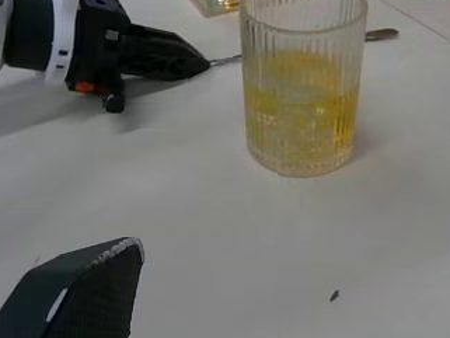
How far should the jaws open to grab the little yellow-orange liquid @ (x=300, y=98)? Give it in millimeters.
approx. 64 mm
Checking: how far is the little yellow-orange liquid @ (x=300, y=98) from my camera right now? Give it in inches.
approx. 11.9 in
